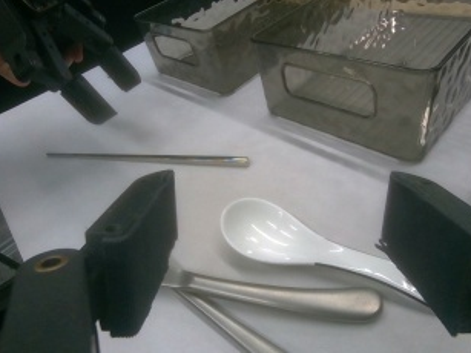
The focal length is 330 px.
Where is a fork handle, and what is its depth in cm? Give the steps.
Location: (349, 304)
Edge pixels: (192, 290), (381, 307)
Size in pixels = sqrt((381 - 192)^2 + (307 - 290)^2) = 190 px
Actual size: about 10.5 cm
Depth = focal length * actual size / size in pixels = 330 * 10.5 / 190 = 18.2 cm
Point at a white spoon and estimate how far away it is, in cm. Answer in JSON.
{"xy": [264, 234], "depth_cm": 21.4}
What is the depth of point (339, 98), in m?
0.312
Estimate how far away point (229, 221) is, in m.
0.216
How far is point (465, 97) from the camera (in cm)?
26.6
